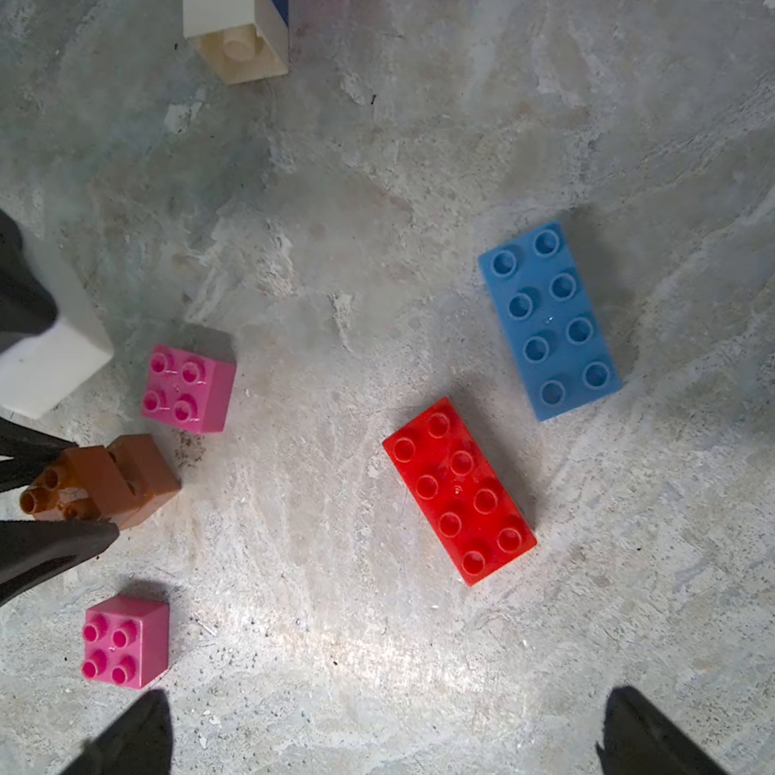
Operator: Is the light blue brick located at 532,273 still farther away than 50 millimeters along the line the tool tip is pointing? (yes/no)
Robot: yes
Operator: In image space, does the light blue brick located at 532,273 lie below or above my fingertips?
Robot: above
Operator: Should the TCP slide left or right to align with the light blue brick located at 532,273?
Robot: right
